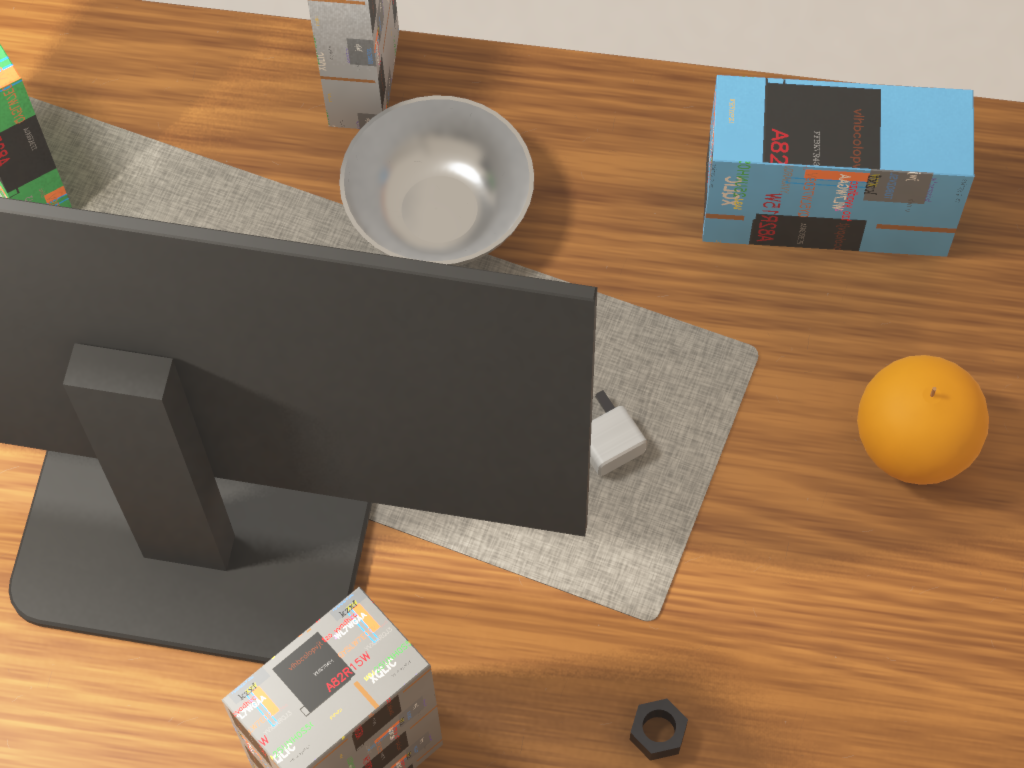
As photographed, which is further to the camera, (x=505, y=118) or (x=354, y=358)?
(x=505, y=118)

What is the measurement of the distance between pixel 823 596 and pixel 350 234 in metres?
0.412

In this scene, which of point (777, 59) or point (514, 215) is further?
point (777, 59)

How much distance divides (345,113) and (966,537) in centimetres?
51.9

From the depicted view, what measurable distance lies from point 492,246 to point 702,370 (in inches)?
6.48

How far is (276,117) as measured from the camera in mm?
1624

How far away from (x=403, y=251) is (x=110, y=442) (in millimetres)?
331

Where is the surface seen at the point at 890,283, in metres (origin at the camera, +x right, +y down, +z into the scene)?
(0.260, -0.069, 1.561)

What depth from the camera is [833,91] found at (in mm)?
1495

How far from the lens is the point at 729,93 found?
1.496 m

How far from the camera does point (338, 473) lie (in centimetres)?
134.9

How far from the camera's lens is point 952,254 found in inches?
61.80

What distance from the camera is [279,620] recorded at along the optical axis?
1454 millimetres

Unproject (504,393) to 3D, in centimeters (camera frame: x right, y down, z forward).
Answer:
(-0.4, 0.5, 120.1)

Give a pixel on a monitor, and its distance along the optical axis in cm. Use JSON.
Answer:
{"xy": [267, 406], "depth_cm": 127.5}

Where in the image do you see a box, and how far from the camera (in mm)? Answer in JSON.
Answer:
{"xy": [838, 165], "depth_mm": 1472}

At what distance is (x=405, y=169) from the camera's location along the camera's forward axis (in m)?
1.594

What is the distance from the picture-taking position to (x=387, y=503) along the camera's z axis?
1381mm

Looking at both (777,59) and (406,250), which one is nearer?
(406,250)
